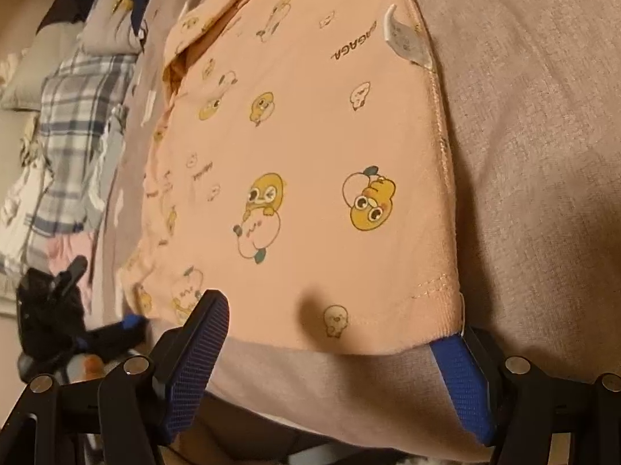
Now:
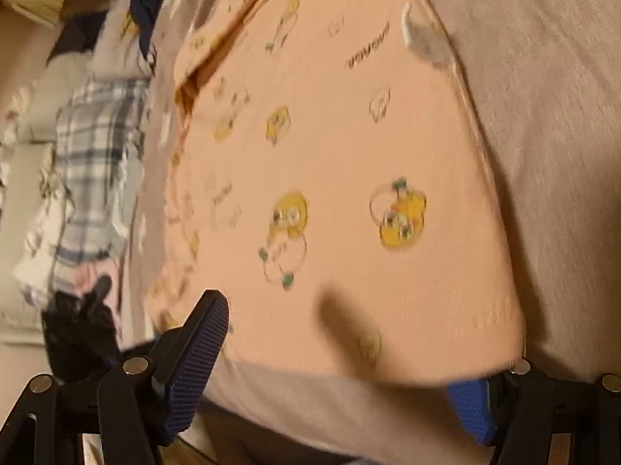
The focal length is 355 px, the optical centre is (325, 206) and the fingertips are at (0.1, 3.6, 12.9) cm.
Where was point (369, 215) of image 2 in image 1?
[341, 198]
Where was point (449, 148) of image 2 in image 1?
[419, 141]
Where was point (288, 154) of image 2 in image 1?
[270, 137]
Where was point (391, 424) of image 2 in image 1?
[349, 398]
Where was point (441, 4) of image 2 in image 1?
[427, 8]
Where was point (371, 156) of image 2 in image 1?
[347, 143]
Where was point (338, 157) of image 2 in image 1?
[316, 142]
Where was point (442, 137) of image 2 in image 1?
[414, 130]
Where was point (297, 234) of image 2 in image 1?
[272, 212]
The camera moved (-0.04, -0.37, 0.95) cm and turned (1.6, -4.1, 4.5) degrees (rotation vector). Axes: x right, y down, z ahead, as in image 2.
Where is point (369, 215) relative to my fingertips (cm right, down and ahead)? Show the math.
Same point in image 1: (341, 198)
Lens distortion: small
Without the rotation = (341, 198) rotated by (-1.6, 4.1, -4.5) degrees = (366, 206)
Shift in y = 206 - 215 = -9 px, too small to triangulate
Depth by eye ~ 13.5 cm
Right of the camera = (x - centre x) * depth / focal length = (369 - 325) * 13.5 / 355 = 1.7 cm
Down from the camera = (y - centre y) * depth / focal length = (215 - 206) * 13.5 / 355 = 0.3 cm
Offset = (right, down, depth) - fingertips = (1.7, 0.3, 13.5) - (0.1, 3.6, 12.9) = (1.6, -3.3, 0.6) cm
Between the fingers? no
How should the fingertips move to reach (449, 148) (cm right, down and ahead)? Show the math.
Same point in image 1: (419, 141)
Lens distortion: small
Without the rotation = (419, 141) rotated by (-1.6, 4.1, -4.5) degrees = (441, 142)
Shift in x = 441 - 449 = -8 px, too small to triangulate
Depth by eye ~ 11.0 cm
Right of the camera ~ 4.1 cm
Down from the camera ~ -1.9 cm
Offset = (right, down, depth) - fingertips = (4.1, -1.9, 11.0) - (0.1, 3.6, 12.9) = (4.0, -5.5, -1.9) cm
Between the fingers? no
